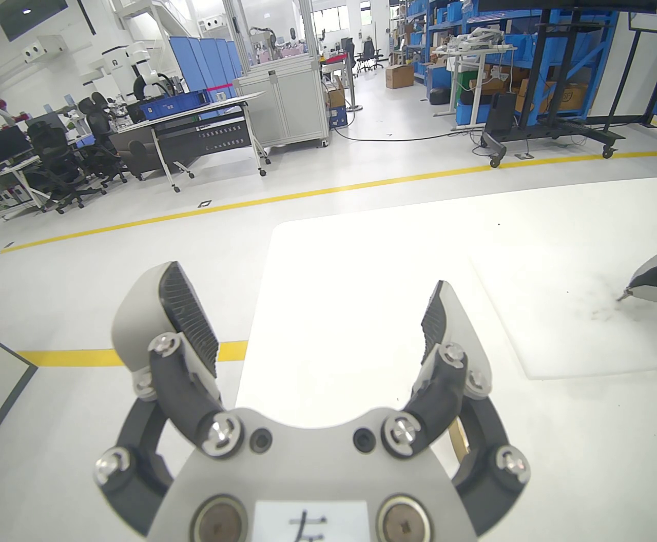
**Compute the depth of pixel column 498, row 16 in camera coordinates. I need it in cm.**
about 231.2 centimetres

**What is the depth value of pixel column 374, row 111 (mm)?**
about 3696 millimetres

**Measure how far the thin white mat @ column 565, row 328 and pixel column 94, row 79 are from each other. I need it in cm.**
about 513.3 centimetres

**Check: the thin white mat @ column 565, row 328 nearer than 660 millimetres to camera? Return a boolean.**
true

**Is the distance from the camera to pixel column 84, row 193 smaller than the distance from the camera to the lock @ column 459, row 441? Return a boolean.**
false

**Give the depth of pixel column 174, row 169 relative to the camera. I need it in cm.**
about 317.5 centimetres

